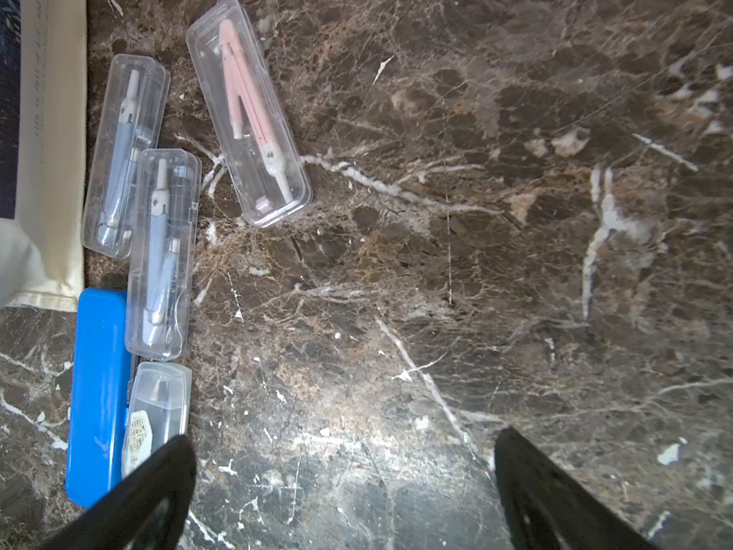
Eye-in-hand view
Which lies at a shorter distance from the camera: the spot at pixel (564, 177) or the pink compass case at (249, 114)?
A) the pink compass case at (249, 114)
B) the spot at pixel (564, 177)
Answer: B)
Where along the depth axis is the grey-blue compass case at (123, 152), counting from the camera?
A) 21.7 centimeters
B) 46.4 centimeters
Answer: A)
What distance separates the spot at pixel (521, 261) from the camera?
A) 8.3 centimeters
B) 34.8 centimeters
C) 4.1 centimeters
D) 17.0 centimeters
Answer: D)
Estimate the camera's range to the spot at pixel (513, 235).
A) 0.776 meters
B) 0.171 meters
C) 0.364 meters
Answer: B)
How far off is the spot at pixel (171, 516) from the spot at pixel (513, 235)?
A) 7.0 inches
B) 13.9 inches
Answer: A)
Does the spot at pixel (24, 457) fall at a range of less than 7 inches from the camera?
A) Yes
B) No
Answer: B)
